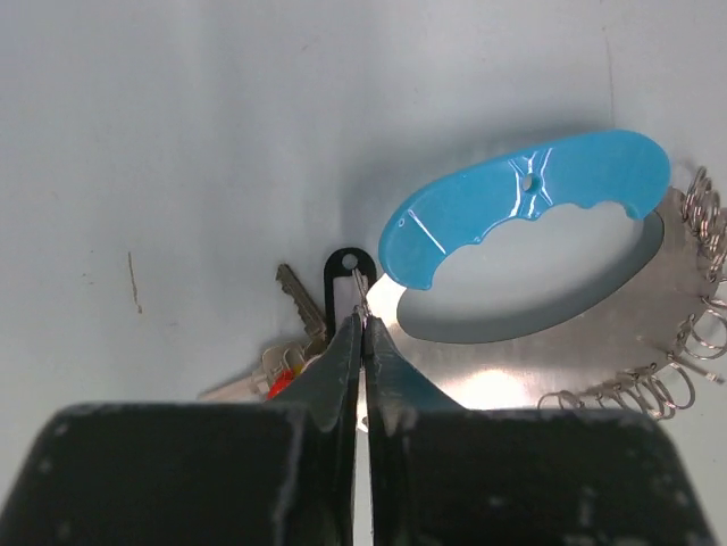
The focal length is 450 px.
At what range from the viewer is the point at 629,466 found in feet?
0.10

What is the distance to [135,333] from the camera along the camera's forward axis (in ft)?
0.58

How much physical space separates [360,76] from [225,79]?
0.05 m

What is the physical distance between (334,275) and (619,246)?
122 mm

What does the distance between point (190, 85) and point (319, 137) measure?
0.162 feet

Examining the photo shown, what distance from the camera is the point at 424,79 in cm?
16.6

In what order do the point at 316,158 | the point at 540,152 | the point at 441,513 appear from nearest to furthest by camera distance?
the point at 441,513, the point at 540,152, the point at 316,158

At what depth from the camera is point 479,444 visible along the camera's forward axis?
1.29 inches

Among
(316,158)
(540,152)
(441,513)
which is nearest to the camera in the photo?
(441,513)

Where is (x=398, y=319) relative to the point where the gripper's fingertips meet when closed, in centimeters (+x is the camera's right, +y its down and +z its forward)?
(1.5, 0.0, 3.5)

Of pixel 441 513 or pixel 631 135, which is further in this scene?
pixel 631 135

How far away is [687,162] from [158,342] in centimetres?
23.0

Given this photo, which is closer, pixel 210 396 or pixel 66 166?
pixel 66 166

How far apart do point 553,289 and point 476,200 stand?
0.07m

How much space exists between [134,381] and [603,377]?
203 mm

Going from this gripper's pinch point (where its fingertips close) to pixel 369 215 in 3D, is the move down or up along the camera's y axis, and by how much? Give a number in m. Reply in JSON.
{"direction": "up", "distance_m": 0.042}

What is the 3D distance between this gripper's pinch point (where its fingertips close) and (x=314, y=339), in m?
0.04

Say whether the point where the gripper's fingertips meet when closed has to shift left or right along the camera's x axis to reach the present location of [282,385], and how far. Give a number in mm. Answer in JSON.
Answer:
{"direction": "left", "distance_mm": 33}

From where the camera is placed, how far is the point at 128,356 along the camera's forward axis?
0.18m

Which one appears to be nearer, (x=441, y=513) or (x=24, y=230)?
(x=441, y=513)

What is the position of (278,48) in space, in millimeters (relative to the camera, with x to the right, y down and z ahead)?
(-32, -82, 159)

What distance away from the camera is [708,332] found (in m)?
0.20

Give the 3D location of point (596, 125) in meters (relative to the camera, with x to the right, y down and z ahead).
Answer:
(0.092, -0.060, 0.176)

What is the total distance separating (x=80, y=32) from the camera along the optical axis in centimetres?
15.2

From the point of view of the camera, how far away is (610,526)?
29 mm

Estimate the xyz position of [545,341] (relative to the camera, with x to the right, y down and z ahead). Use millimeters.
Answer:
(78, 29, 194)

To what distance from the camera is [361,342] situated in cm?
12.1
